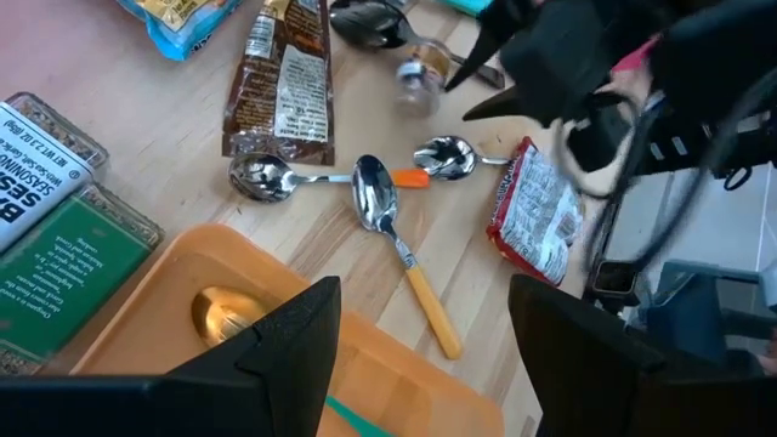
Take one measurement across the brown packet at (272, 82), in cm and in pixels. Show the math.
Physical span ≈ 7.0 cm
Edges: (233, 82), (330, 82)
Span in pixels = 330 - 233 = 97 px
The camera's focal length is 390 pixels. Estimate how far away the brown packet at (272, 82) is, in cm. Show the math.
Distance = focal length × physical span / span in pixels = 390 × 7.0 / 97 = 28.1 cm
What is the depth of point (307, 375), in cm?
7.7
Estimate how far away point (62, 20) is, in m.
0.213
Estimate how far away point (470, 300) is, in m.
0.367
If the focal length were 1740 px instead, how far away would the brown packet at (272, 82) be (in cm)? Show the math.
Distance = focal length × physical span / span in pixels = 1740 × 7.0 / 97 = 125.6 cm
